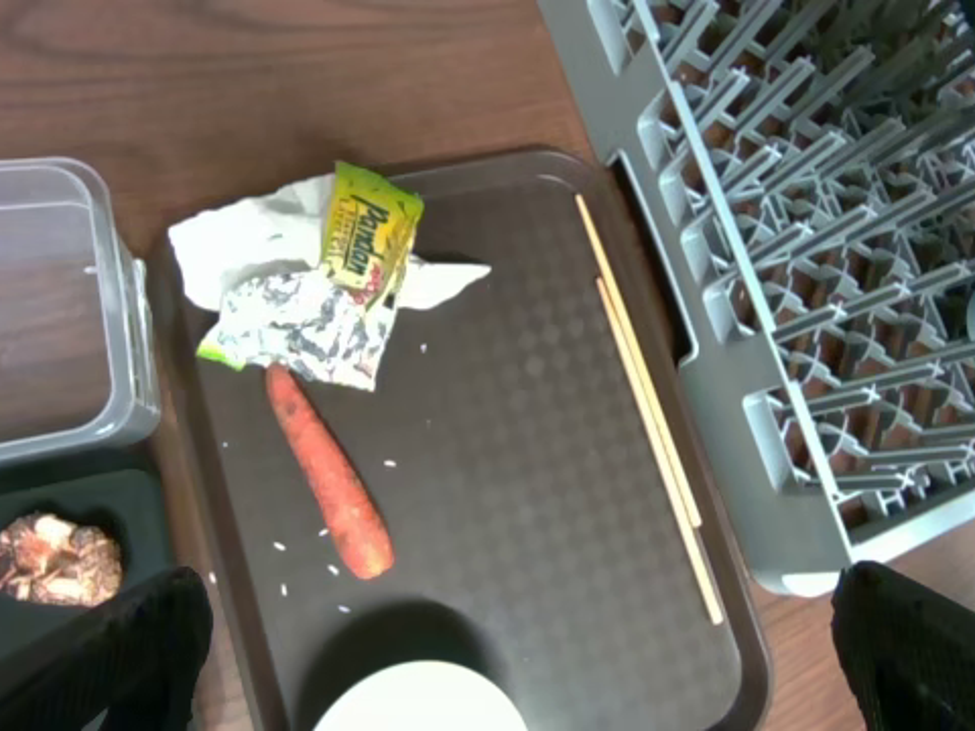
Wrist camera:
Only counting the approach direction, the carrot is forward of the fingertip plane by 21.7 centimetres.
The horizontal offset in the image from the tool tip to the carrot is 9.4 centimetres to the left.
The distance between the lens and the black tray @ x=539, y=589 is 40.4 centimetres.
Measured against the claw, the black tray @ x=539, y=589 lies right.
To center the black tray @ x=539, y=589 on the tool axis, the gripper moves 1.0 centimetres to the right and 22.8 centimetres down.
